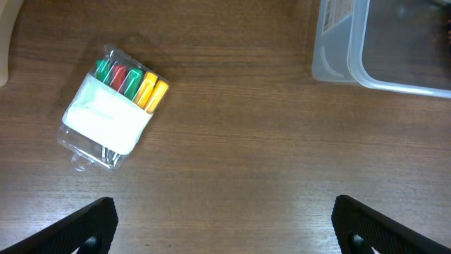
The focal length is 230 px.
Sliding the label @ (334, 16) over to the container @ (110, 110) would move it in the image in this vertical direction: down.
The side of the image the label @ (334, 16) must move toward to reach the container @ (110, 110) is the left.
